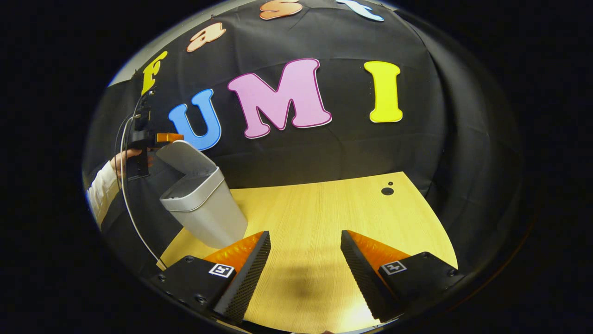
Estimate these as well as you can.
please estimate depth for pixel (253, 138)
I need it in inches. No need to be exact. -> roughly 26 inches
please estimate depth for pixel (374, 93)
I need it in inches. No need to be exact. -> roughly 19 inches
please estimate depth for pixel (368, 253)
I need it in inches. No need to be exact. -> roughly 4 inches
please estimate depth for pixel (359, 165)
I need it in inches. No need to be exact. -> roughly 28 inches
